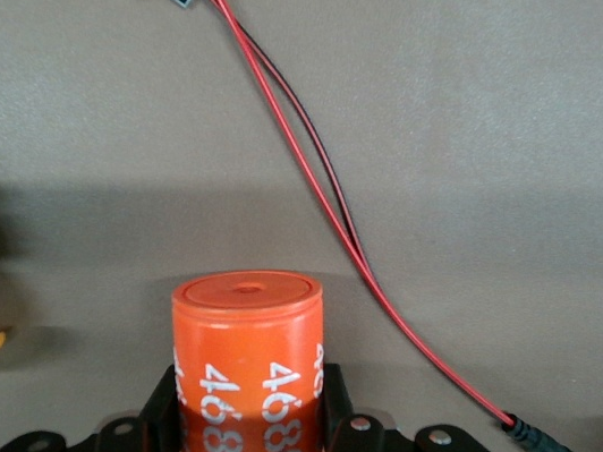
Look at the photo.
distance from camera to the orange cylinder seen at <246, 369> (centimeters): 12
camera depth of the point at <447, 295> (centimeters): 16
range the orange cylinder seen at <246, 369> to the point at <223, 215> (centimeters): 6
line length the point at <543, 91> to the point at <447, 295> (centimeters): 8
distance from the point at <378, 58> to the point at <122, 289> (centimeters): 12
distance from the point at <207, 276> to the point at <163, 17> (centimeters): 9
